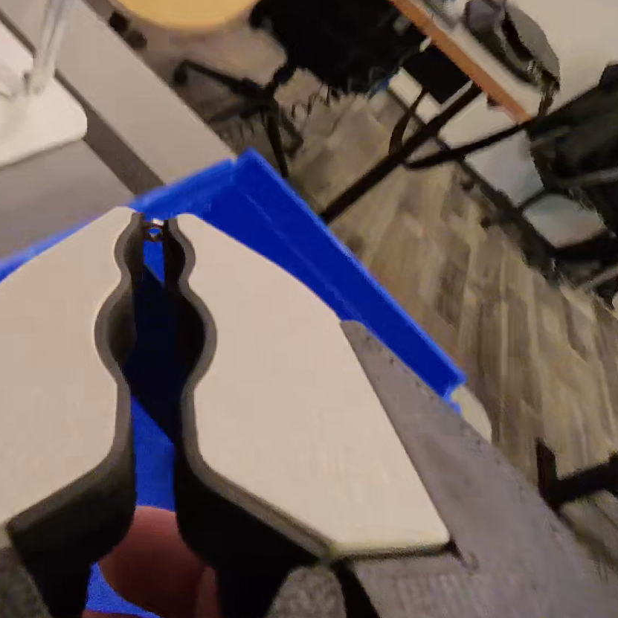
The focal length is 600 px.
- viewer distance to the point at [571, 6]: 13.3 feet.
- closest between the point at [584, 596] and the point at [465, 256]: The point at [584, 596].
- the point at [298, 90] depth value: 10.7 feet.
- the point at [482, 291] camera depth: 11.1 feet.
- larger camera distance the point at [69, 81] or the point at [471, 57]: The point at [471, 57].
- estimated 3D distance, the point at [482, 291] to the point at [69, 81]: 10.1 feet.
